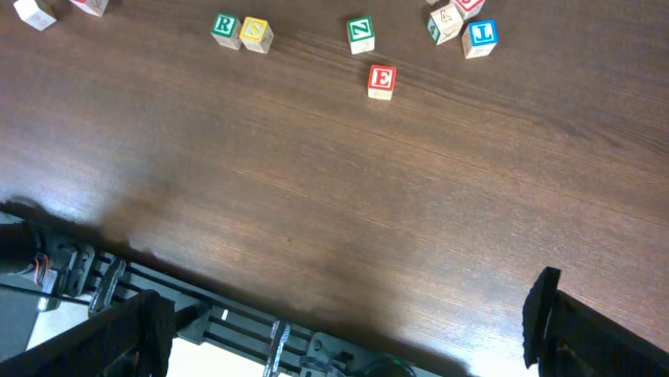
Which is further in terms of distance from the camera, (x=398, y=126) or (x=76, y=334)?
(x=398, y=126)

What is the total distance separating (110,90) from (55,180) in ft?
0.488

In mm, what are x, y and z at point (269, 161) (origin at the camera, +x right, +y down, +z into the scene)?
(-82, -34, 448)

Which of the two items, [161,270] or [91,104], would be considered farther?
[91,104]

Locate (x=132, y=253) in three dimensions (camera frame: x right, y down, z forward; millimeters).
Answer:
(-268, 89, 453)

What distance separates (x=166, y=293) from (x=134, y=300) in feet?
0.036

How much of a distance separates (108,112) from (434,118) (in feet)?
1.485

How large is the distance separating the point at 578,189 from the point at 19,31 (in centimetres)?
81.1

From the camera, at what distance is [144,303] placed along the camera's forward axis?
0.268 feet

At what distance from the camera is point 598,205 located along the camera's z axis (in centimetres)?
39.9

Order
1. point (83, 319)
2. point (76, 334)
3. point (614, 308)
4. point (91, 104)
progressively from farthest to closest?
point (91, 104) → point (83, 319) → point (614, 308) → point (76, 334)

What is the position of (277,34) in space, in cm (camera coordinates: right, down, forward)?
(-7.4, -21.1, 46.6)

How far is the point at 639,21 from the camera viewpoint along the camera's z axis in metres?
0.419

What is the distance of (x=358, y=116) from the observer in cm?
44.2

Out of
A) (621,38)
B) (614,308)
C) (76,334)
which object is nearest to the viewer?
(76,334)

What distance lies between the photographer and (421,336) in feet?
1.327

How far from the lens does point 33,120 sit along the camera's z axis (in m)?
0.490

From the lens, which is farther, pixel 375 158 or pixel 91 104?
pixel 91 104

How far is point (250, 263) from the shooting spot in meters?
0.436

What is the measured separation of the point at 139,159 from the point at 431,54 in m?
0.419

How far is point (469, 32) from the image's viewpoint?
410 millimetres

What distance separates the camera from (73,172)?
47.5 centimetres

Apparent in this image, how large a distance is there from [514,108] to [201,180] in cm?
41.5
